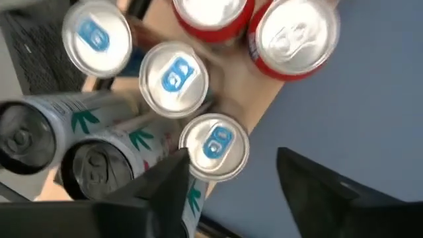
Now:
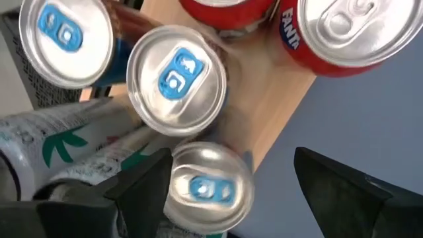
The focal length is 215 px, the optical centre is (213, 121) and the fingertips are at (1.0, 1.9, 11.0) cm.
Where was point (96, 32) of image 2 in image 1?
[119, 39]
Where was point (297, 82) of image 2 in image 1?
[271, 82]
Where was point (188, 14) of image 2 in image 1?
[182, 29]
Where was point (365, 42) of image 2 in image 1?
[300, 58]
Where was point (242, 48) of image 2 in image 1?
[225, 57]
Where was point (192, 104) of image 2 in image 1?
[184, 96]
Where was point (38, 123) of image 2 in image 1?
[66, 102]
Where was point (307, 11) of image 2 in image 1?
[262, 36]
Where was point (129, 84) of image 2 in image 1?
[140, 79]
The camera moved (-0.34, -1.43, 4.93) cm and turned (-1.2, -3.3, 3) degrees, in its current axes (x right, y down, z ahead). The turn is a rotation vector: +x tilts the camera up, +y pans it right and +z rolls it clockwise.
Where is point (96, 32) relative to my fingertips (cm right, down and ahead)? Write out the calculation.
Match in image 1: (119, 39)
Lens distortion: small
Corrected for the turn = (119, 39) rotated by (1.2, 3.3, -3) degrees = (129, 40)
Disparity in x = 129 − 96 = 33 px
Pixels from centre = 129 − 213 = -84 px
Depth = (focal length × move right − pixels from centre × move ahead) ÷ disparity = (215 × (-0.34) − (-84) × 4.93) ÷ 33 = (-73.1 − (-414.12)) ÷ 33 = 341.02 ÷ 33 = 10.3 cm
Right of the camera ≈ -5.7 cm
Down from the camera ≈ -4.4 cm
From the fingertips = (right, down, depth) − fingertips = (-5.7, -4.4, 10.3) − (1.0, 1.9, 11.0) = (-6.7, -6.3, -0.7) cm
If I closed now, would that point be between the fingertips? no
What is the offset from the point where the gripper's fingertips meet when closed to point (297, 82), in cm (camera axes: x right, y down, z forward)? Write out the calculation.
Match in image 1: (271, 82)
Lens distortion: small, but the shift is too small to rely on once the turn is undone
Depth ≈ 21.9 cm
Right of the camera = (x − centre x) × depth ÷ focal length = (297 − 213) × 21.9 ÷ 215 = 8.6 cm
Down from the camera = (y − centre y) × depth ÷ focal length = (82 − 121) × 21.9 ÷ 215 = -4.0 cm
From the fingertips = (right, down, depth) − fingertips = (8.6, -4.0, 21.9) − (1.0, 1.9, 11.0) = (7.6, -5.9, 10.9) cm
If I closed now, would that point be between the fingertips? no
